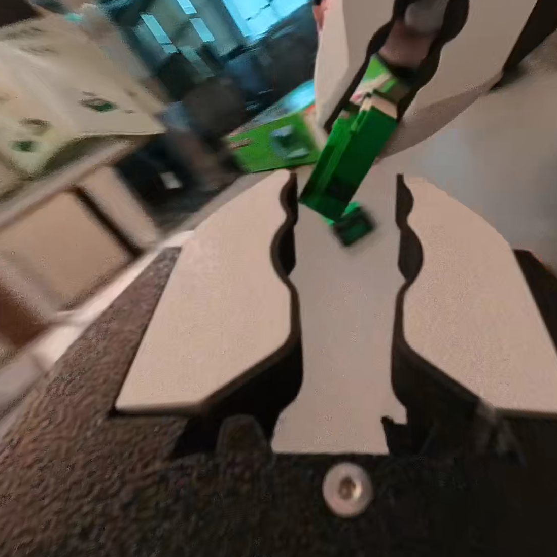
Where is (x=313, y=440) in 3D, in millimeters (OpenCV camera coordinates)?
(21, 73, 209)

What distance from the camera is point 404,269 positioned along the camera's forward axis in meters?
0.107

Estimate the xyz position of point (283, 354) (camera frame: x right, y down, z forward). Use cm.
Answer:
(0.2, 1.2, 7.5)

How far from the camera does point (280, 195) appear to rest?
0.366 feet

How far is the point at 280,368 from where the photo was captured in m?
0.075

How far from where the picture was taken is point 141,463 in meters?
0.065

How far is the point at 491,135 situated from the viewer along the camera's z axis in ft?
1.039

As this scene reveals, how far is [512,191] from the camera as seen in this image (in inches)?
9.73

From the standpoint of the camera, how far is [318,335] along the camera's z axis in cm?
26.5

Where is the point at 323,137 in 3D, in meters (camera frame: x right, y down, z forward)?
(0.062, -0.179, 0.484)

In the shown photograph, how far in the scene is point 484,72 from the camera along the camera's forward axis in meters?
0.126

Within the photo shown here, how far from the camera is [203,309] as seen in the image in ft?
0.275
